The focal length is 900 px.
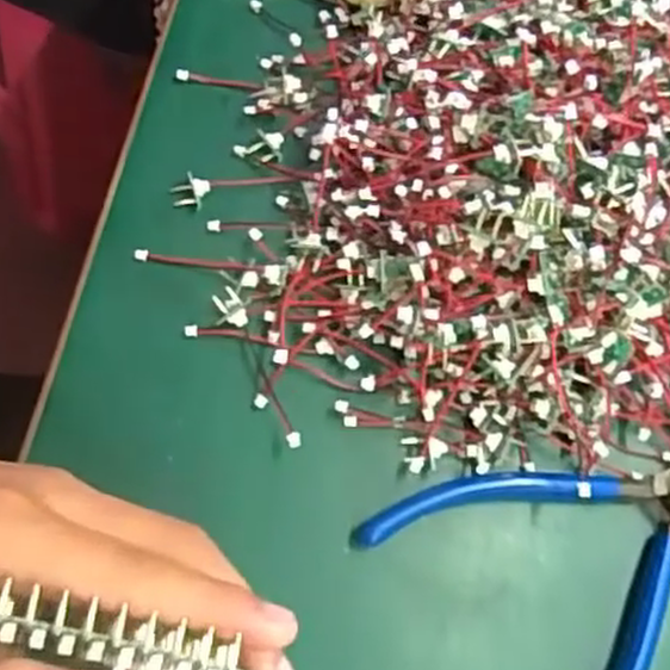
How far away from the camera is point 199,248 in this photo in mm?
371

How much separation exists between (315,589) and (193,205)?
0.524 feet

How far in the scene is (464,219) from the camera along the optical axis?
35.2 cm

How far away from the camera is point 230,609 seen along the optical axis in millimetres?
241

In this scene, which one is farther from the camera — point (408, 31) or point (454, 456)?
point (408, 31)

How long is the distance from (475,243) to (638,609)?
14.2 cm

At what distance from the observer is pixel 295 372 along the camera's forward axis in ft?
1.188

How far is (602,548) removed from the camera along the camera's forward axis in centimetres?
36.6

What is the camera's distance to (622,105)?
0.367 metres

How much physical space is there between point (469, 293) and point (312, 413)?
76mm

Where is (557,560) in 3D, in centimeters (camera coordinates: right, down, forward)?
(8.1, 8.3, 36.0)

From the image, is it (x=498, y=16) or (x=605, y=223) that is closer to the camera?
(x=605, y=223)

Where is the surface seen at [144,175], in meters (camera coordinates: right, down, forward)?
(-0.082, -0.069, 0.380)

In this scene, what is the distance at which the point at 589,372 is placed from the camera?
361mm

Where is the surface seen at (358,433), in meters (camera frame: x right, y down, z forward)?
(0.008, 0.037, 0.362)

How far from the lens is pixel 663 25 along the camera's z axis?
0.401 meters

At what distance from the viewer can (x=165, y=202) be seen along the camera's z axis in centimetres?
37.8

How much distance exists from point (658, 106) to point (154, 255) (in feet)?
0.699

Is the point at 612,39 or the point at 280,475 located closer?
the point at 280,475

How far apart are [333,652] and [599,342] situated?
0.488 ft

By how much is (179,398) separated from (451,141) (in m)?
0.146
